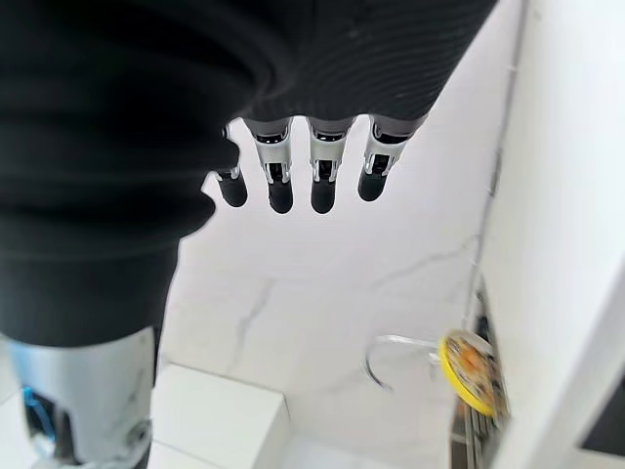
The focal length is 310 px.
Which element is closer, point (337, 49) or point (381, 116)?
point (337, 49)

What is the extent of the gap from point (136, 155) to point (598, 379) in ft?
1.532

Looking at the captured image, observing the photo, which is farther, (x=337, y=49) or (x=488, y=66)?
(x=488, y=66)

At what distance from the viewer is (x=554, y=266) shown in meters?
0.429

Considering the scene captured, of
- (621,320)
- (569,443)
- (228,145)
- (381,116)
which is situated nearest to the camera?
(228,145)

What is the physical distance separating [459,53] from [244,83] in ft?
0.166

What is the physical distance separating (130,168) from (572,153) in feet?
1.845

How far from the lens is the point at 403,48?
0.202ft

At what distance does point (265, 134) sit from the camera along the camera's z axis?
11.7cm

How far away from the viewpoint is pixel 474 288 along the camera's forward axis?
926 mm

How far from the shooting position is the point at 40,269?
5.4 cm

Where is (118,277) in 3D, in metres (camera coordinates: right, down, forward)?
(-0.035, 0.005, 0.060)

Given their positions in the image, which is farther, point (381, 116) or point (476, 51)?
point (476, 51)

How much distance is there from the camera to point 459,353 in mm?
638

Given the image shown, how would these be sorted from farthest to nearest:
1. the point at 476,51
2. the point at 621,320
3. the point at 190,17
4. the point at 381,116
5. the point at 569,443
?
the point at 476,51 → the point at 569,443 → the point at 621,320 → the point at 381,116 → the point at 190,17

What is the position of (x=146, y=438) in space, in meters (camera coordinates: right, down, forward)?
(-0.042, 0.053, 0.087)

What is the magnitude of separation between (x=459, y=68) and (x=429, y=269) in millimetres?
536

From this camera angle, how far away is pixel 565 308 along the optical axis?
0.372m

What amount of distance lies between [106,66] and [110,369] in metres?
0.060

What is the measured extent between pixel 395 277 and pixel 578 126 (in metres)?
0.666

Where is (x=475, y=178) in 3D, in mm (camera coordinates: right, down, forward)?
(440, -178, 765)

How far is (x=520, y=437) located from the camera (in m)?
0.446

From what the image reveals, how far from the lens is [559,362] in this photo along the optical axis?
0.365 metres
